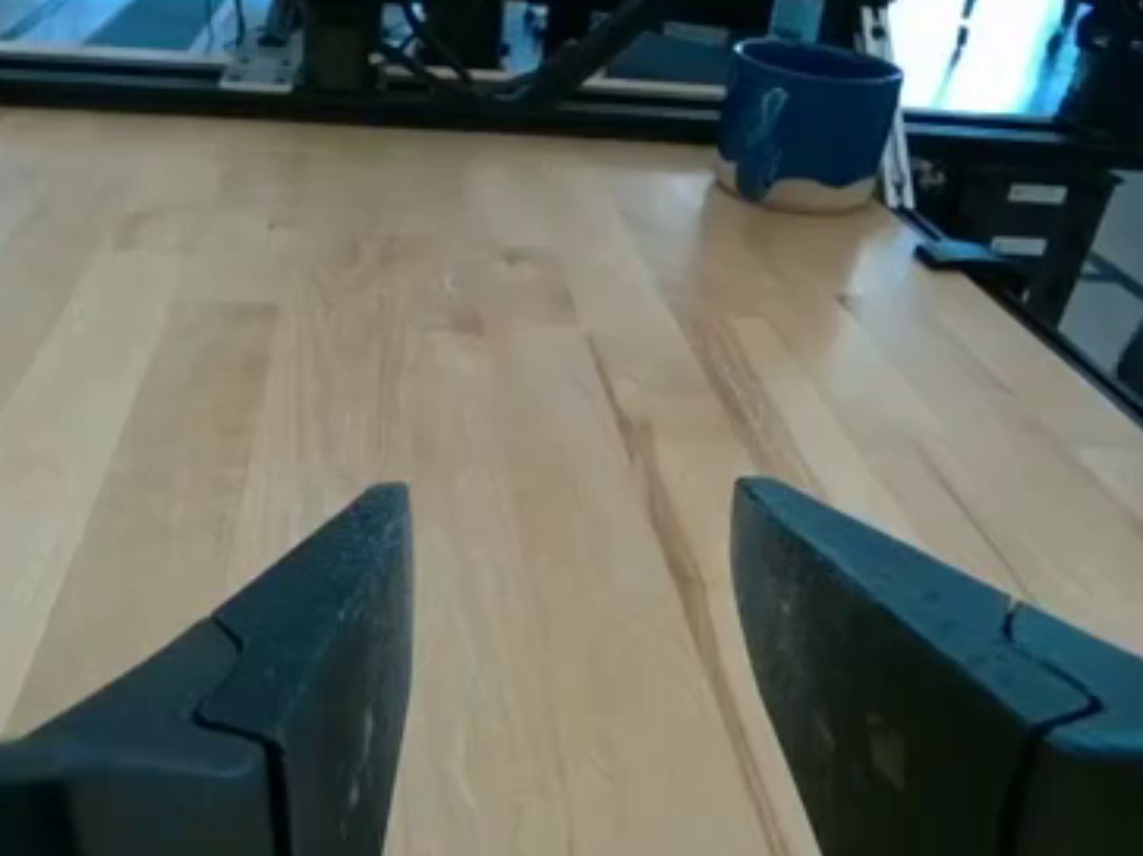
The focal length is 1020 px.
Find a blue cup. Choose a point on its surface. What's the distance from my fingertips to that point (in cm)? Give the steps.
Where the fingertips would meet: pixel (566, 514), depth ≈ 11.0 cm
Blue cup: pixel (817, 111), depth ≈ 59.8 cm
Ahead = object depth − fingertip depth = 59.8 − 11.0 = 48.8 cm
Right of the fingertips ≈ 19.3 cm
Down from the fingertips ≈ -15.1 cm
Distance = √(ahead² + right² + down²) = √(48.8² + 19.3² + (-15.1)²) = 54.6 cm
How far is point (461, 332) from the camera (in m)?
0.459
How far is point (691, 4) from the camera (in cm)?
108.7
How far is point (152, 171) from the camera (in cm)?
61.0
